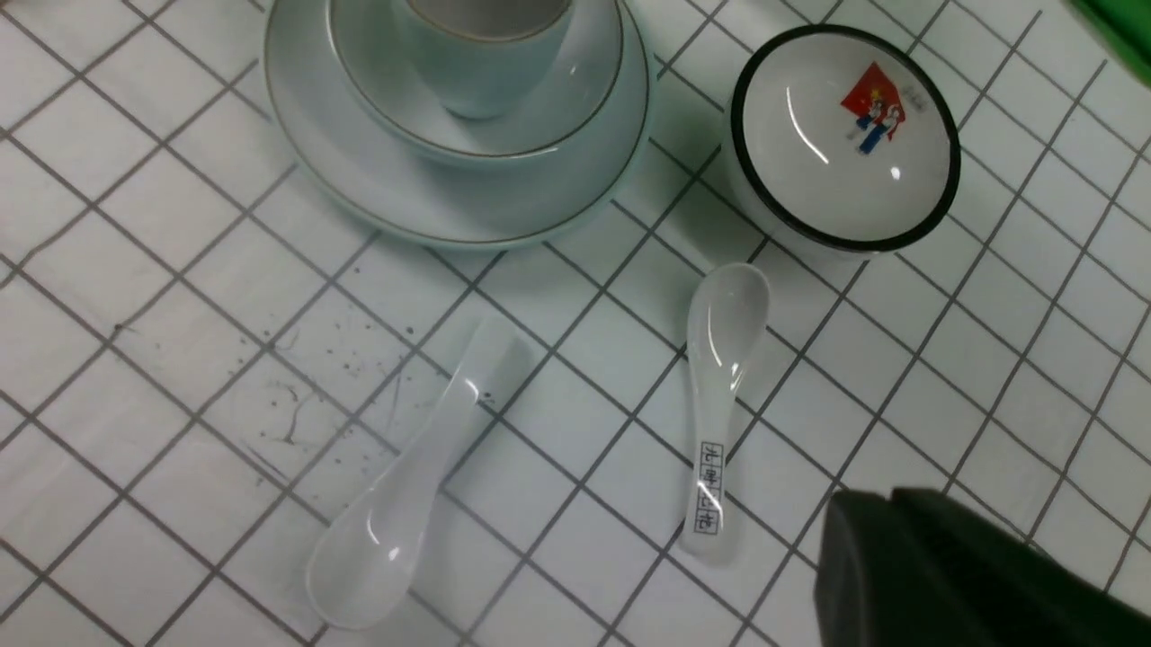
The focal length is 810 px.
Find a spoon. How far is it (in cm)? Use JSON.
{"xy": [733, 293], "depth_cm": 38.9}
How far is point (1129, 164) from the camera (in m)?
0.50
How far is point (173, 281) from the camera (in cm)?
34.8
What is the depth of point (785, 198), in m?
0.41
